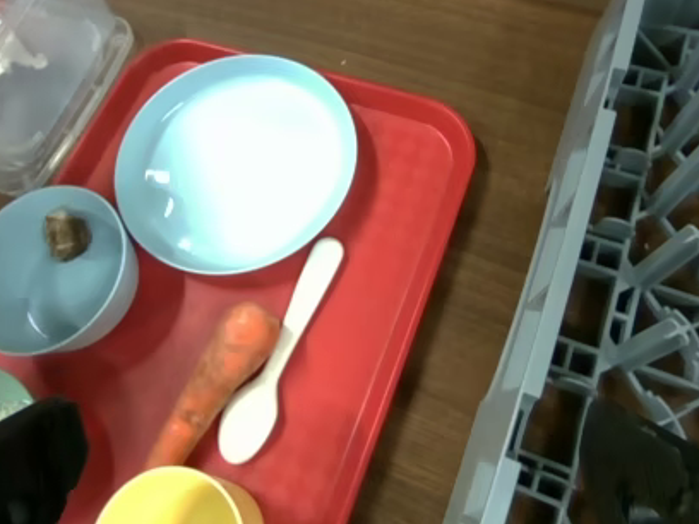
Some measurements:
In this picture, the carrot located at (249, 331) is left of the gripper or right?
left
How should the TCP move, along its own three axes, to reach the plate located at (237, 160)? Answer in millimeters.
left 72, down 63 and forward 336
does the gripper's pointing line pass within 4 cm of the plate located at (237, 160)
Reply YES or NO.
NO
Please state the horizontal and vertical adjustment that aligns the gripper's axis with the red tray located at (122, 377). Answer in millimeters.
left 142 and down 182
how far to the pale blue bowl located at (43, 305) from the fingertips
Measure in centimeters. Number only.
37.5
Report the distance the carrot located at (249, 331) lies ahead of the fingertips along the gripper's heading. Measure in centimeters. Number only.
20.8
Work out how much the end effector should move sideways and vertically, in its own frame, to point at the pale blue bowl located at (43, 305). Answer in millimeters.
left 210 and down 153
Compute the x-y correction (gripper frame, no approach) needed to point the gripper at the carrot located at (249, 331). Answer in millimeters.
left 50 and down 130
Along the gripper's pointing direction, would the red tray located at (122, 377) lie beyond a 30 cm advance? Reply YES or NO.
NO
